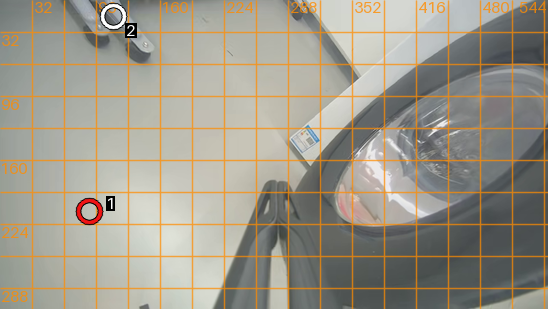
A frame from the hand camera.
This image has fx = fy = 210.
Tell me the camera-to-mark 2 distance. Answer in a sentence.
The camera sees mark 2 at a depth of 51.9 cm.
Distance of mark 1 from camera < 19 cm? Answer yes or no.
no
